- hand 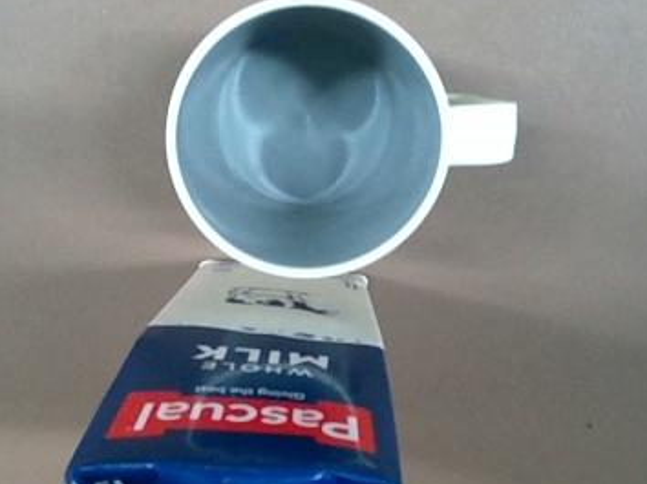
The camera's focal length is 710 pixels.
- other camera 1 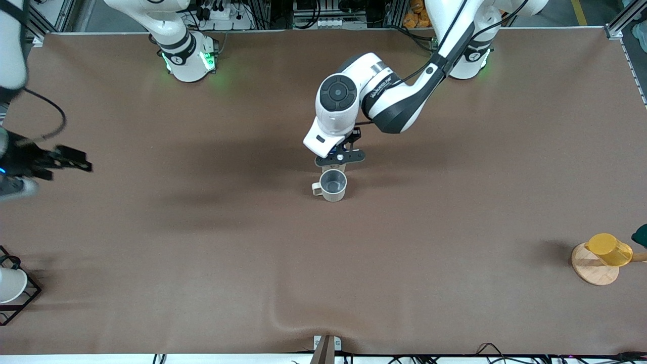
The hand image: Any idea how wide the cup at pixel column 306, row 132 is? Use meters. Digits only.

0.081

